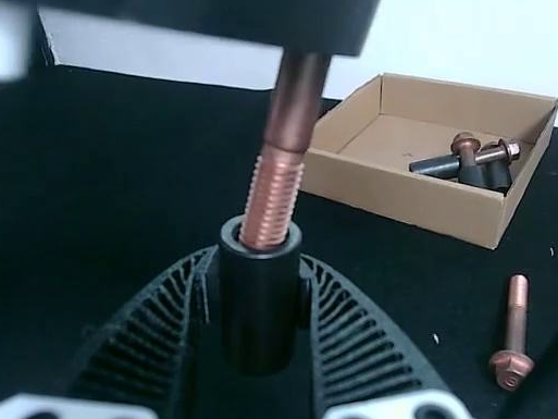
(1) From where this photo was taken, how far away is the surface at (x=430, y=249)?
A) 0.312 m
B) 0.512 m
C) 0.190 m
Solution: A
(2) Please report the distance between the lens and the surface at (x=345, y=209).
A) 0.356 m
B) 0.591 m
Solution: A
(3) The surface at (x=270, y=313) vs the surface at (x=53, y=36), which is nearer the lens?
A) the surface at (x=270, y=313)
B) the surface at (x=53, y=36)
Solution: A
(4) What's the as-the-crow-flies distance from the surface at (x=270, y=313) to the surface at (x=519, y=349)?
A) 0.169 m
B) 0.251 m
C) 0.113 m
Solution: A
